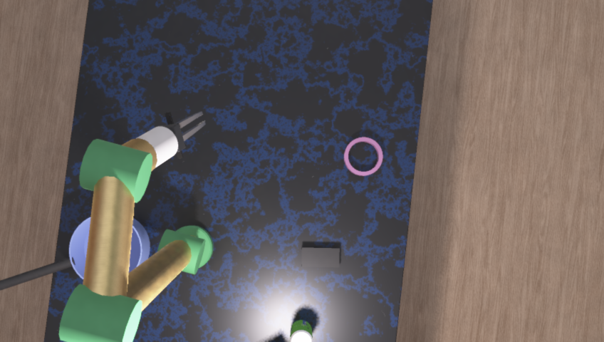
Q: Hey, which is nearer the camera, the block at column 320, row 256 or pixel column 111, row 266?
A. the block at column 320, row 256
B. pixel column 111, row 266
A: B
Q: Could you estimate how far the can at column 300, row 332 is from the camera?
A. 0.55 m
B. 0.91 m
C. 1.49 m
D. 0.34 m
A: C
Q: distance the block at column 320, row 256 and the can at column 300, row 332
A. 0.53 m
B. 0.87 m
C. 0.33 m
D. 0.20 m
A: D
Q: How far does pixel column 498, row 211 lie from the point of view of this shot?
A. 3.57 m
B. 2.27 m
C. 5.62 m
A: B
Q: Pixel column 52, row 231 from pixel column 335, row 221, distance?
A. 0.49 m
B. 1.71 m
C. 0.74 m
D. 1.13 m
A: D
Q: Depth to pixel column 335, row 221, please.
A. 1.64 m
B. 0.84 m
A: A
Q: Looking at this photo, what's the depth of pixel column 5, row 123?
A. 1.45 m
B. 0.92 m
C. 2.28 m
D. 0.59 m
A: C
